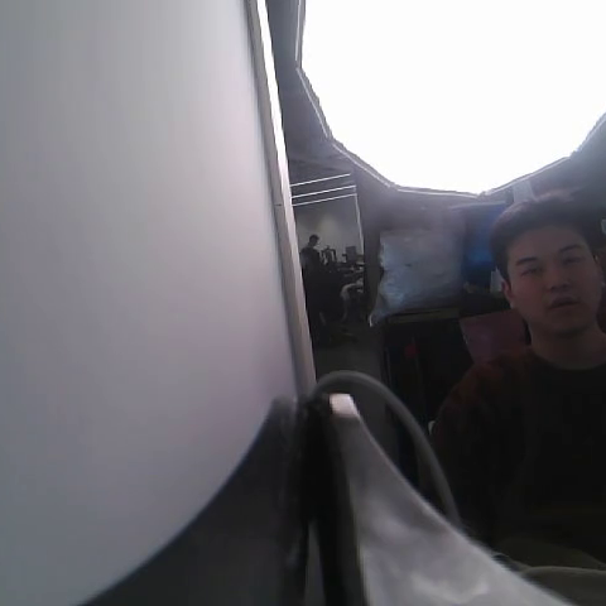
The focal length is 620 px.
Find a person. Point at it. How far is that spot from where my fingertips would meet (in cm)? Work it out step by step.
Where the fingertips would meet: at (315, 440), depth ~ 12.0 cm
Person: at (561, 378), depth ~ 123.8 cm
Ahead = object depth - fingertip depth = 123.8 - 12.0 = 111.8 cm
Right of the fingertips ~ 50.2 cm
Down from the fingertips ~ 17.3 cm
Total distance = sqrt(ahead**2 + right**2 + down**2) = sqrt(111.8**2 + 50.2**2 + 17.3**2) = 123.8 cm
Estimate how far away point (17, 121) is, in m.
0.702
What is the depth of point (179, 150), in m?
1.035
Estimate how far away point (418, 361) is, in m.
2.615
